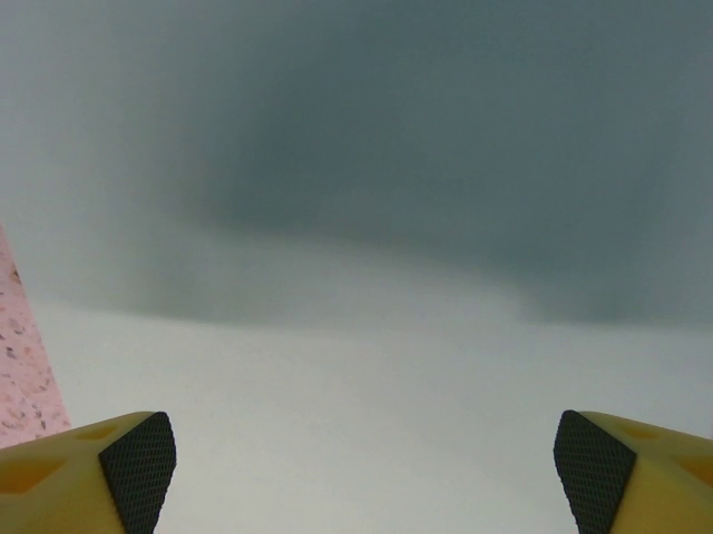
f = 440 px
Operator: What distance is the spot at pixel (107, 292) from the camera at?
(A) 11.7 cm
(B) 6.5 cm
(C) 20.9 cm
Robot: (A) 11.7 cm
Operator: Camera distance of the spot at pixel (354, 226)?
(A) 10.9 cm
(B) 22.3 cm
Robot: (A) 10.9 cm
Operator: What's the depth to the spot at pixel (436, 260)?
(A) 6.5 cm
(B) 19.2 cm
(C) 33.1 cm
(D) 11.1 cm
Robot: (D) 11.1 cm
Operator: Tell me how far into the scene the spot at pixel (322, 259) sits, measured from the camera.
(A) 6.9 cm
(B) 11.2 cm
Robot: (B) 11.2 cm
Operator: Along the viewing direction, how far away is the spot at pixel (588, 268)?
(A) 34.0 cm
(B) 19.4 cm
(C) 6.3 cm
(D) 11.1 cm
Robot: (D) 11.1 cm
